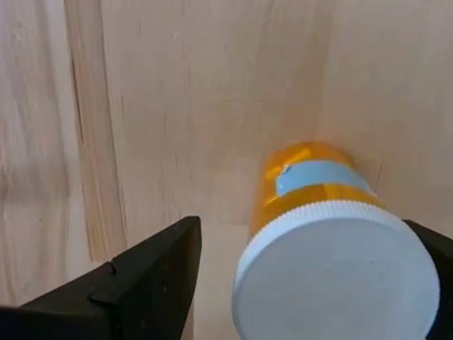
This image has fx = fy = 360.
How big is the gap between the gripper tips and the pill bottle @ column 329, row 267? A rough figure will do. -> The distance from the fingertips to the pill bottle @ column 329, row 267 is 4 centimetres.
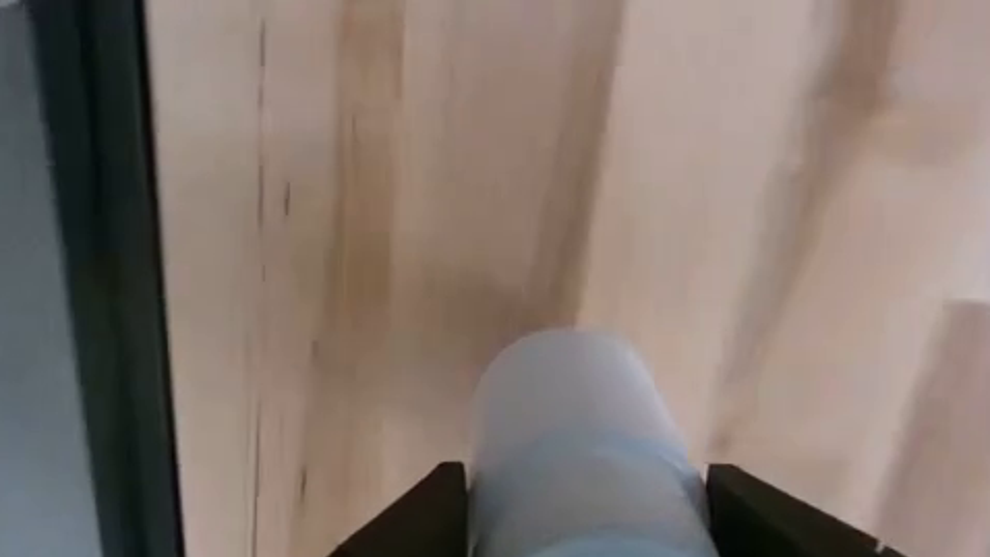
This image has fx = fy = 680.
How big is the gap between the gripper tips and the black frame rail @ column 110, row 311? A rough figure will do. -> The distance from the fingertips to the black frame rail @ column 110, row 311 is 12 centimetres.
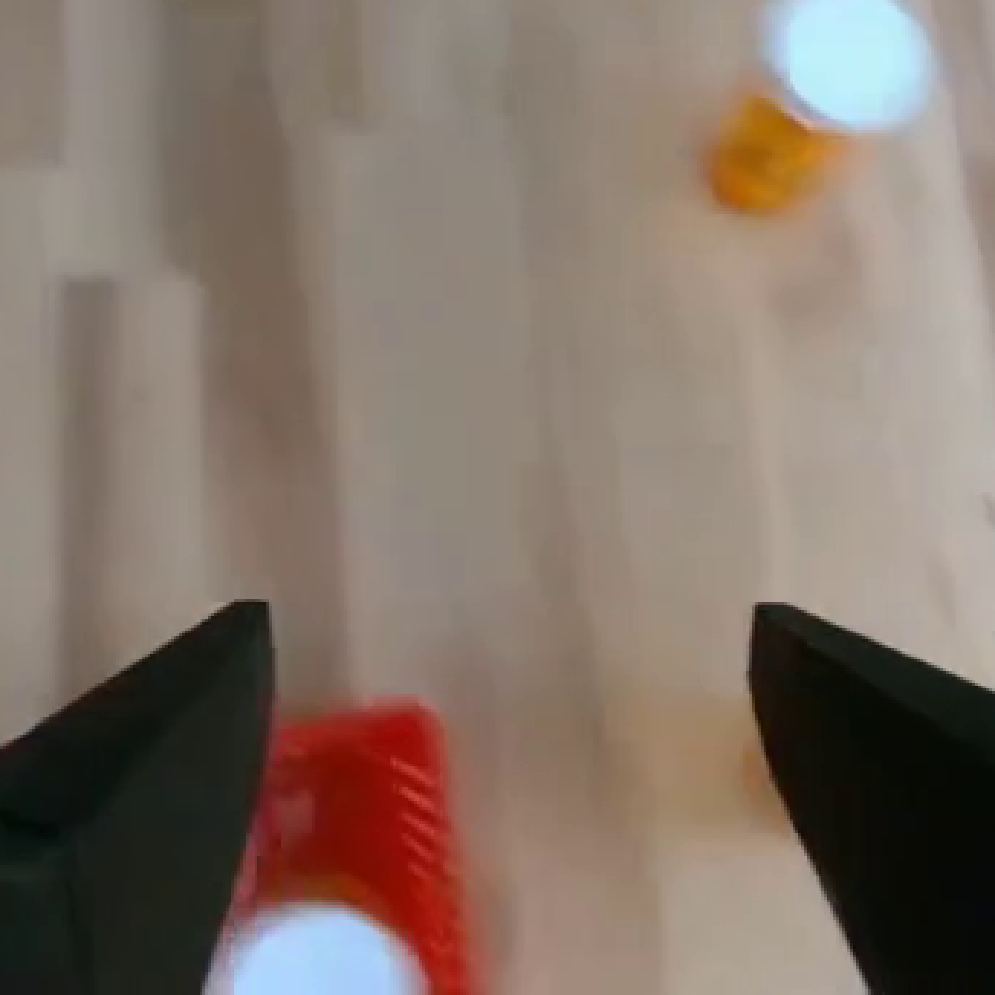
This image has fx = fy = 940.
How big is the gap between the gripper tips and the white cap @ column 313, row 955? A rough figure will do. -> The distance from the fingertips to the white cap @ column 313, row 955 is 13 centimetres.
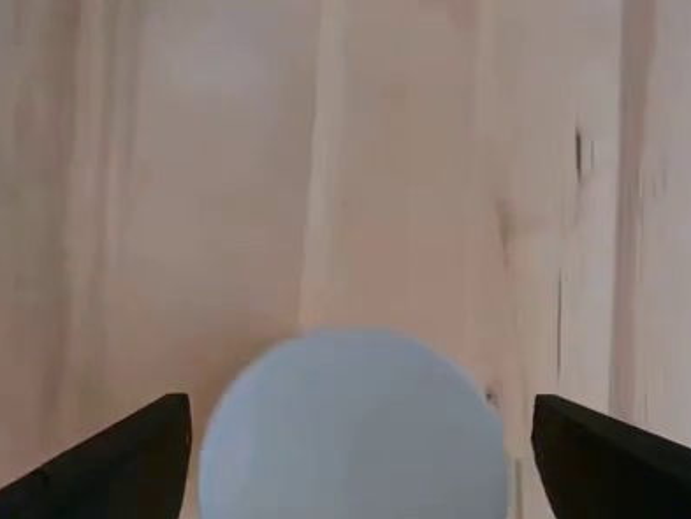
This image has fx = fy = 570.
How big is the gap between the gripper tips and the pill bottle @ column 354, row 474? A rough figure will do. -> The distance from the fingertips to the pill bottle @ column 354, row 474 is 3 centimetres.
